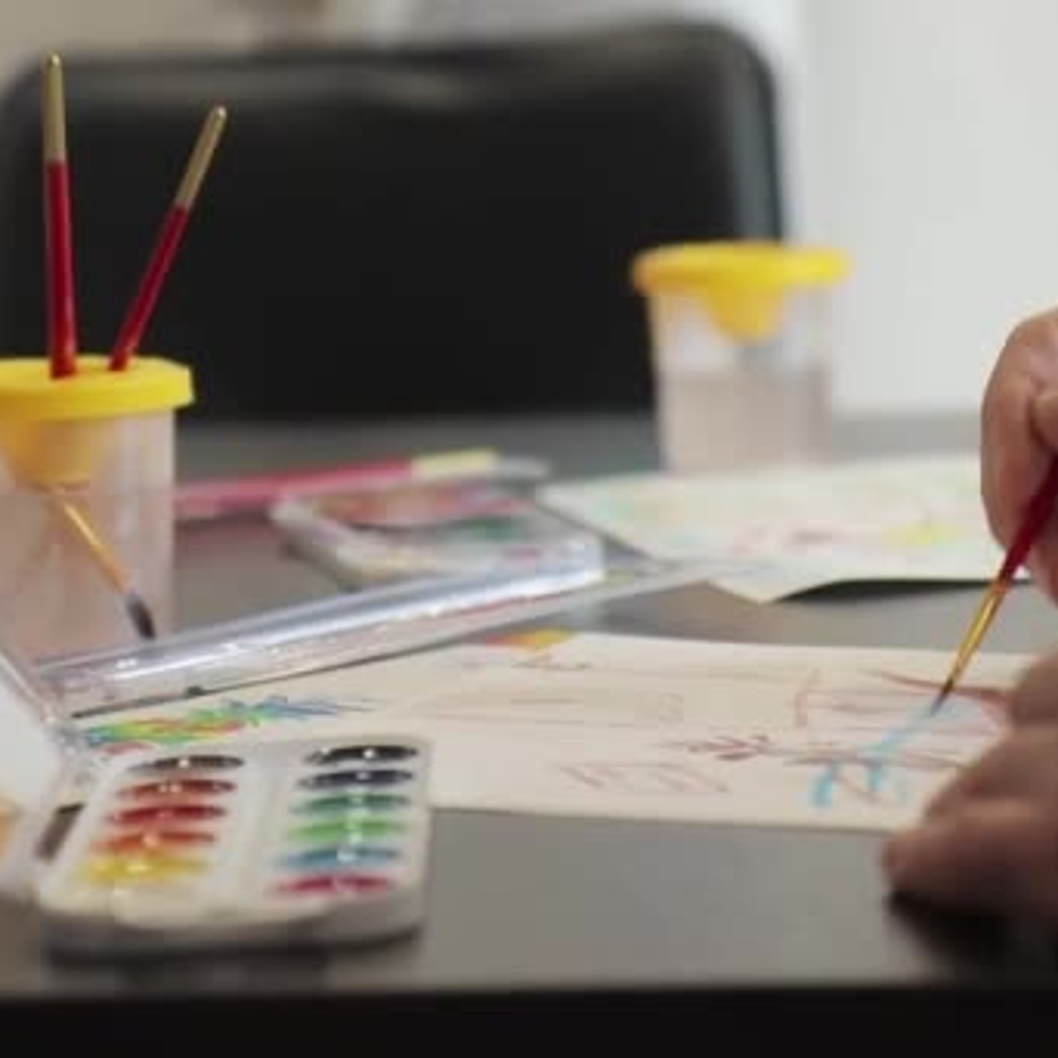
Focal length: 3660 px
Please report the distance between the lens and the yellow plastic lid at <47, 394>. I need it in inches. Looks like 41.1 in.
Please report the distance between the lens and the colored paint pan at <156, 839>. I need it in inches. Looks like 32.6 in.
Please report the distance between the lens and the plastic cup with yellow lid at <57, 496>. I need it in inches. Looks like 41.6 in.
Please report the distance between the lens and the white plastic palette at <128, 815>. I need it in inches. Looks like 33.3 in.
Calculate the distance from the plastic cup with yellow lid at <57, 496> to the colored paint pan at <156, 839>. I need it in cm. They're about 24.8 cm apart.
